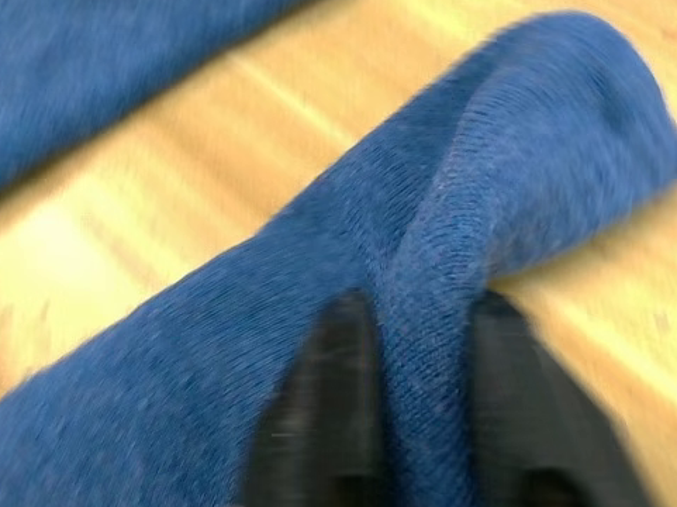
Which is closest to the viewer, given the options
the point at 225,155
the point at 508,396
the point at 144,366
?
the point at 508,396

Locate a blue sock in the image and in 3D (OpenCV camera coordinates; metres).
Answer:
(476, 192), at (0.024, -0.010, 0.094)

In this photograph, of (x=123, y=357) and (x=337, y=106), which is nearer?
(x=123, y=357)

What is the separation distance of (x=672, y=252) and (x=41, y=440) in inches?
5.41

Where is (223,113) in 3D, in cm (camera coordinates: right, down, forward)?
(-3.3, -4.0, 16.1)

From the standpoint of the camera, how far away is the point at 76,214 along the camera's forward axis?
0.471 feet

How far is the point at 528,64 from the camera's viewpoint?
0.12m

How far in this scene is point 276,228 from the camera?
12.1cm

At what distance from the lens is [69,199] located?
0.15m

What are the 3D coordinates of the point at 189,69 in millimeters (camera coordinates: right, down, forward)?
(-44, -55, 165)

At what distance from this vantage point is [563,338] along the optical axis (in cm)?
11.8

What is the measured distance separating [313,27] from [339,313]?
125 millimetres

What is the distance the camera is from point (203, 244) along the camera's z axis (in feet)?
0.46

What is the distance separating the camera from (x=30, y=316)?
129mm

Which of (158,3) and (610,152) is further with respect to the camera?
(158,3)

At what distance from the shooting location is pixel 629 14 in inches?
7.06

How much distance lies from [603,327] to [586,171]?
0.120 ft

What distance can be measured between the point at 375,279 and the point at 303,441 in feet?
0.14
